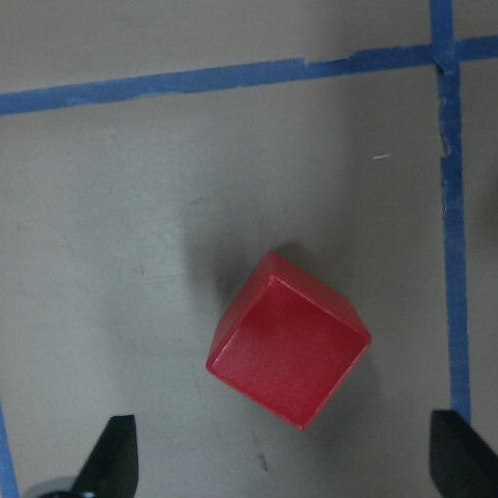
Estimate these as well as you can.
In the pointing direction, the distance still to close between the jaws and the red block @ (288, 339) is 0.030 meters.
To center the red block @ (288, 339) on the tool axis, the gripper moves 0.005 meters to the right and 0.020 meters up.
